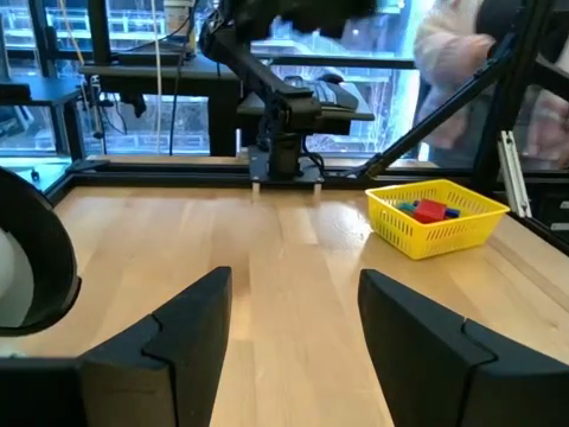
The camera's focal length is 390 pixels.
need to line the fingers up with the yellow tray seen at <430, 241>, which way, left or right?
right

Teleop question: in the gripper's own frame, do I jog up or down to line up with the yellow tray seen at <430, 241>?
down

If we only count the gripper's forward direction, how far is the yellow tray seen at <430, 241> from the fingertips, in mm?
326 mm

